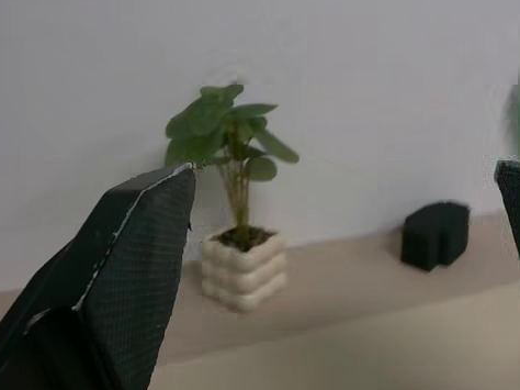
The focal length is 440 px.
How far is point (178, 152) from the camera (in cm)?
50.6
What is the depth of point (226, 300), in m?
0.56
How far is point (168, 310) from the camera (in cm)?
8.2
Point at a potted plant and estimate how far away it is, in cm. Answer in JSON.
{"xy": [217, 134], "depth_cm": 50.8}
